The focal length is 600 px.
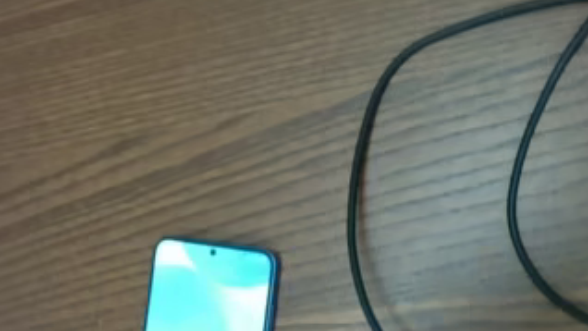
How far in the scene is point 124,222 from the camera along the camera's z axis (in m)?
0.374

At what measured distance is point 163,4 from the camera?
38.6cm

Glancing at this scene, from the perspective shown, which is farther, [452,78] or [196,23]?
[196,23]

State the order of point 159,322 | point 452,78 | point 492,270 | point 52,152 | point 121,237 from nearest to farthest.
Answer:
1. point 492,270
2. point 452,78
3. point 159,322
4. point 121,237
5. point 52,152

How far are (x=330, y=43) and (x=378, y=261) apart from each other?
126 millimetres

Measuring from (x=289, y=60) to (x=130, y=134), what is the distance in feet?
0.353

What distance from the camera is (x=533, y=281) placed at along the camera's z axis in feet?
0.952

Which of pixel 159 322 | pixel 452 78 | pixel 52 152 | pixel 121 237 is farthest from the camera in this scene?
pixel 52 152

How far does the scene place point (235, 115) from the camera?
36.0 cm

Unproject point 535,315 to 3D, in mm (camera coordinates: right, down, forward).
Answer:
(123, 76, 288)

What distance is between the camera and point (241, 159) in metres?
0.355

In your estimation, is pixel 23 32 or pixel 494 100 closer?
pixel 494 100

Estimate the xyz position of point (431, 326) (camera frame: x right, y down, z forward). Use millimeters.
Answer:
(72, 85, 304)

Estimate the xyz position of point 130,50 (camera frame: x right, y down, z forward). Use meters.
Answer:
(-0.097, -0.069, 0.390)

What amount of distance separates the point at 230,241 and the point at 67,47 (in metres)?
0.165

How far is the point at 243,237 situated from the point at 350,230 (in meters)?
0.064

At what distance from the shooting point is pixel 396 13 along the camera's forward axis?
0.336 m

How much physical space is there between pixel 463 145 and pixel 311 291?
0.115 meters

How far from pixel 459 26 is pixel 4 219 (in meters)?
0.302

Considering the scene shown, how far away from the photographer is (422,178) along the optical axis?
318 mm

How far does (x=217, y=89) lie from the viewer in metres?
0.366

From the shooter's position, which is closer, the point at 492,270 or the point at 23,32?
the point at 492,270

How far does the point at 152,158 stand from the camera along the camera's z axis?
0.374 meters
